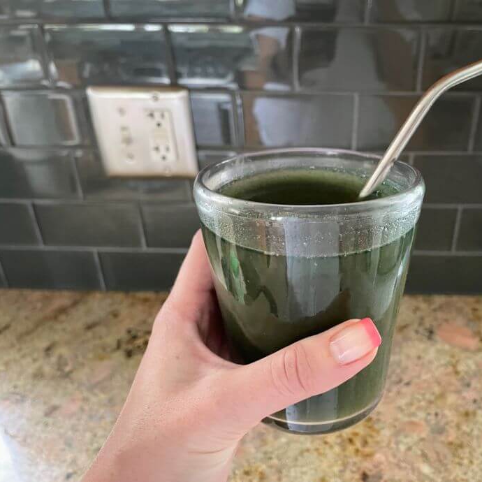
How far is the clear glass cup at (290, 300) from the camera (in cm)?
37.3
